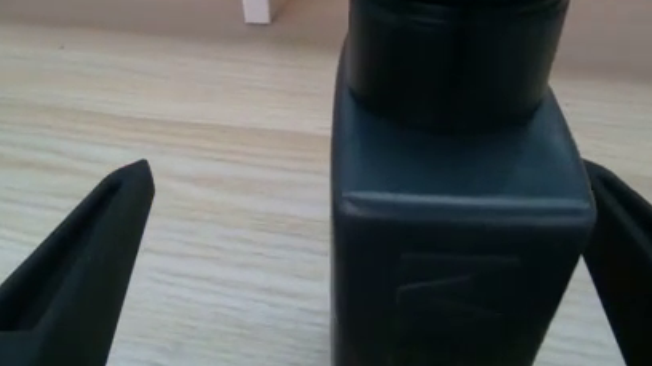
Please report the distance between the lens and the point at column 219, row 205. 8.9 in.
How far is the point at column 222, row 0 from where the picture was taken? 15.7 in.
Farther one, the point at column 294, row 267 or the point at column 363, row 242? The point at column 294, row 267.
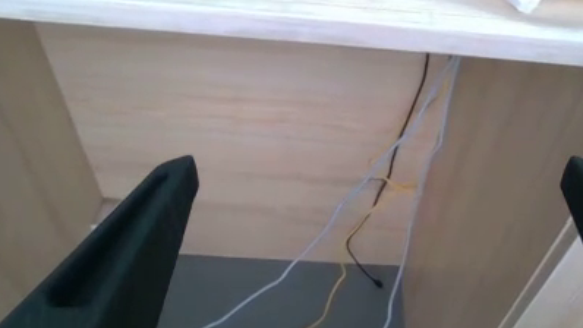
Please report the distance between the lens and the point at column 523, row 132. 22.0 in.
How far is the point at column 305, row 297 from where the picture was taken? 47.8 in.
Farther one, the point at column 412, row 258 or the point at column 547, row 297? The point at column 412, row 258.
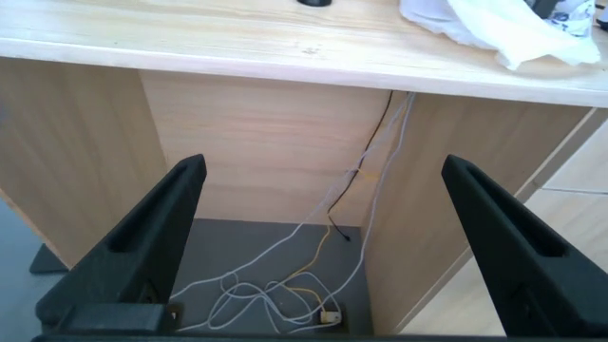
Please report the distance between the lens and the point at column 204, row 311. 42.0 in.
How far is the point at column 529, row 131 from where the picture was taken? 18.0 in.
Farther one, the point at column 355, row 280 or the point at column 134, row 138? The point at column 355, row 280.
